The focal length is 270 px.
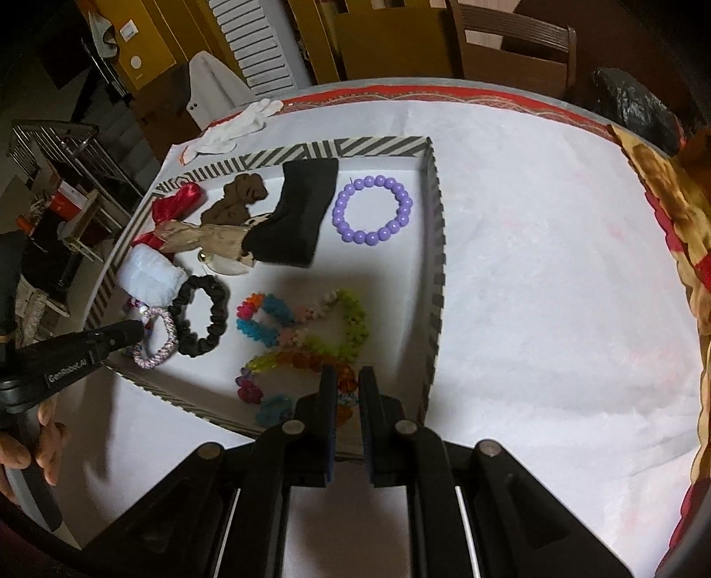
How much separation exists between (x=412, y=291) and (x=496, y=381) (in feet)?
0.252

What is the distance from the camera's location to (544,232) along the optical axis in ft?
0.545

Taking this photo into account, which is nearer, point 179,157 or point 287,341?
point 287,341

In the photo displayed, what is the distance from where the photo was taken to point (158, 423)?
0.552 ft

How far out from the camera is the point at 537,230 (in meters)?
0.168

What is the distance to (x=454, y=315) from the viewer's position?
0.517 feet

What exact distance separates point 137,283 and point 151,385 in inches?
3.59

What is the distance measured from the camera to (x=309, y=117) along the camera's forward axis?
318 mm

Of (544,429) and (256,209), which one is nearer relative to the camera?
(544,429)

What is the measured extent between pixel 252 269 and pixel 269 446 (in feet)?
0.533

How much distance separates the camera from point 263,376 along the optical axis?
0.166 metres

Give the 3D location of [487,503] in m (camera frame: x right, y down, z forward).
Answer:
(0.037, 0.052, 0.049)

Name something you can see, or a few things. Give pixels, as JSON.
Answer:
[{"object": "translucent rainbow bead bracelet", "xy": [293, 361]}, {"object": "purple bead bracelet", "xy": [373, 208]}, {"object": "colourful loom band", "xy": [307, 324]}]

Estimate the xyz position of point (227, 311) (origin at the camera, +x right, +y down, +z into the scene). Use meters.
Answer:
(-0.088, 0.006, 0.194)

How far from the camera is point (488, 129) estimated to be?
0.766 ft

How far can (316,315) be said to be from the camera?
0.174m

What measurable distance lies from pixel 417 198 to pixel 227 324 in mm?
176

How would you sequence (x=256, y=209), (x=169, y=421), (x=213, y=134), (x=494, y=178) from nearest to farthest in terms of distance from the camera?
1. (x=169, y=421)
2. (x=494, y=178)
3. (x=256, y=209)
4. (x=213, y=134)
